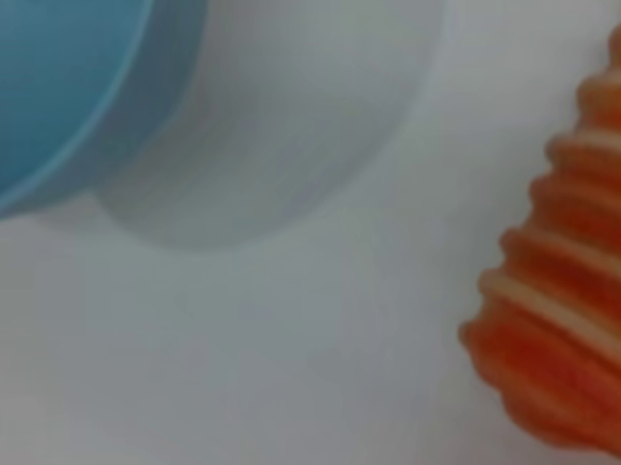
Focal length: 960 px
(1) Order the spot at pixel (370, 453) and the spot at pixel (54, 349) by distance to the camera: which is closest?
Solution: The spot at pixel (370, 453)
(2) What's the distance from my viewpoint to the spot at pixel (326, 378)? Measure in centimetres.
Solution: 34.3cm
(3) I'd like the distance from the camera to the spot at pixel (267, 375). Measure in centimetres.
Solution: 35.3cm
